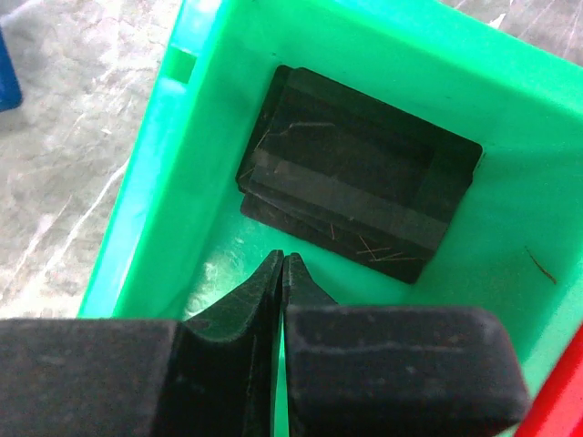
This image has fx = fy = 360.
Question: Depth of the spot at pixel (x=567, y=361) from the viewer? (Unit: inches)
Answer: 3.7 in or so.

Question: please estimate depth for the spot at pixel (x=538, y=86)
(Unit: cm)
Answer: Somewhere near 8.1 cm.

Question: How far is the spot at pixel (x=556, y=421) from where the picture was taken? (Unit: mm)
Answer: I'd say 95 mm.

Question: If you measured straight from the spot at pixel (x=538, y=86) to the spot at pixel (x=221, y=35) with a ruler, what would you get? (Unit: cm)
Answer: ~7.3 cm

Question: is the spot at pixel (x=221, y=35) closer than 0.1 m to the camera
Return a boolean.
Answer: true

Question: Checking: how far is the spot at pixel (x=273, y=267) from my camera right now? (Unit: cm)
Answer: That's 12.5 cm.

